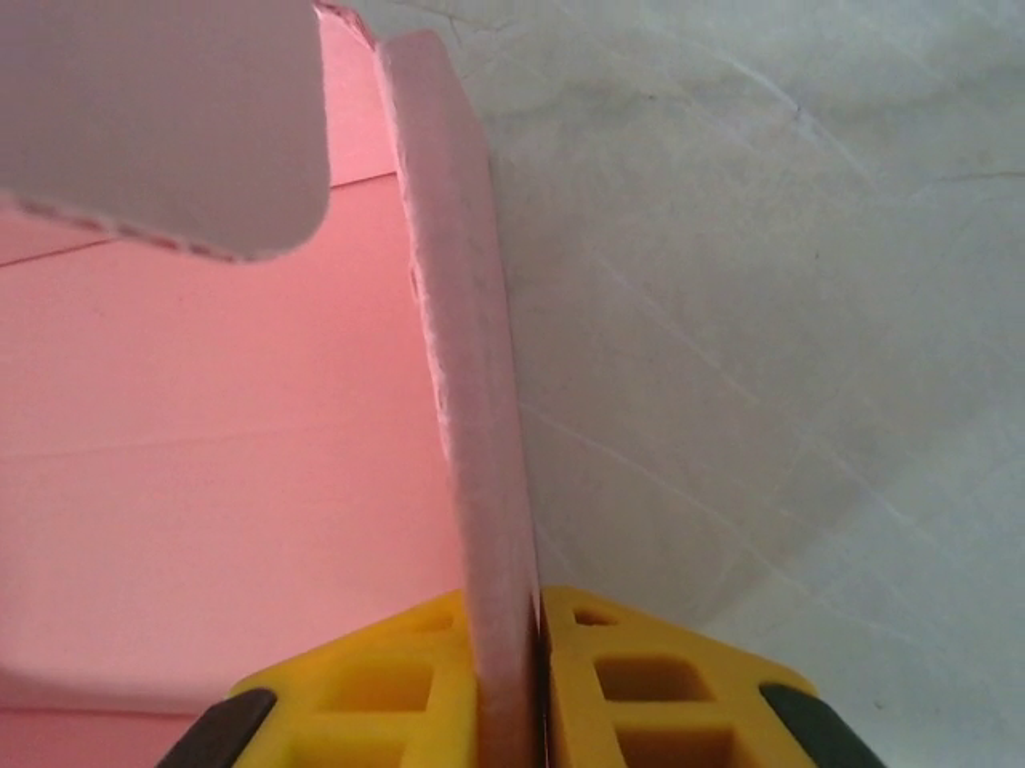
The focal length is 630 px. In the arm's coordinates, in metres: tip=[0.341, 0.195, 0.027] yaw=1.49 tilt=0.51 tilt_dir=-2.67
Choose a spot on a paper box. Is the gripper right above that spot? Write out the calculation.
Paper box: at (258, 456)
Going straight down, the gripper lands at: (538, 589)
Gap right in the picture ~ -0.056 m
Gap up in the picture ~ 0.021 m
Picture right, in the arm's axes = (cos(yaw), sin(yaw)) = (cos(1.49), sin(1.49)) = (0.081, 0.997)
Picture up, in the arm's axes = (-sin(yaw), cos(yaw)) = (-0.997, 0.081)
Move = gap right * picture right + gap up * picture up = -0.056 * (0.081, 0.997) + 0.021 * (-0.997, 0.081) = (-0.025, -0.054) m
Goal = tip + move = (0.341, 0.195) + (-0.025, -0.054) = (0.316, 0.141) m
Length of the move = sqrt((-0.025)**2 + (-0.054)**2) = 0.060 m
Lined up (within 0.02 m)? 0.060 >= 0.02, so no
